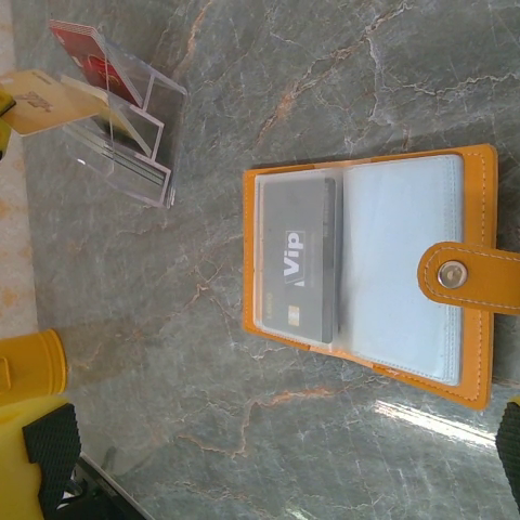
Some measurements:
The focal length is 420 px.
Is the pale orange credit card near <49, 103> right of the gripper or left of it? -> left
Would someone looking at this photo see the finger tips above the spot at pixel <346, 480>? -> yes
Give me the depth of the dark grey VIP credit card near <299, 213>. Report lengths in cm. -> 23.3
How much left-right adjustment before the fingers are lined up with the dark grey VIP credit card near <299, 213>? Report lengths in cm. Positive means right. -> 0.7
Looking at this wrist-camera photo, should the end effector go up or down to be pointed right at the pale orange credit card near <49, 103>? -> up
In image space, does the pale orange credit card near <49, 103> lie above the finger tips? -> yes
